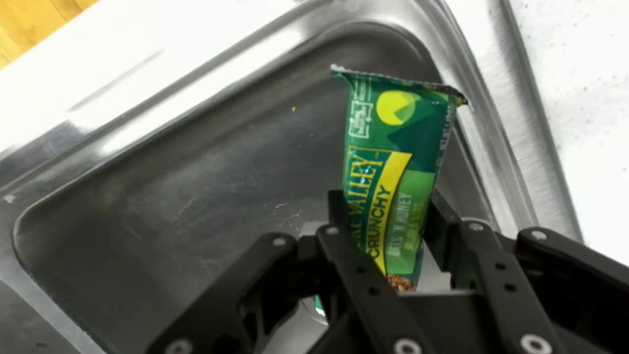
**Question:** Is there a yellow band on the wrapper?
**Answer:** Yes, the wrapper has a yellow band on it.

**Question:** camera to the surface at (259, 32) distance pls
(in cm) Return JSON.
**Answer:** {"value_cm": 23.3}

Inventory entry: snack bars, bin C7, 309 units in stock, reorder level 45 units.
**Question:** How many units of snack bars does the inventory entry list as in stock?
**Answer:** The entry lists 309 units in stock.

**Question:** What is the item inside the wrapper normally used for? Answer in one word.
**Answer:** Eating

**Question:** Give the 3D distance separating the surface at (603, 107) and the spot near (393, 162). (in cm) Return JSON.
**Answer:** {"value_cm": 18.9}

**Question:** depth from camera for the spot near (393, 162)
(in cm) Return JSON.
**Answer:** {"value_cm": 14.0}

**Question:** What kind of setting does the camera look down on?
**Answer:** It looks down into a metal sink basin set in a pale speckled countertop.

